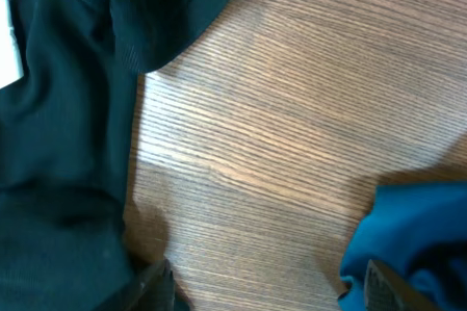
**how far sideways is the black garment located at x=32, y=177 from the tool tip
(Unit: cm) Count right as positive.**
-12.4

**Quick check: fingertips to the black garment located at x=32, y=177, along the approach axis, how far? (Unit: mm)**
80

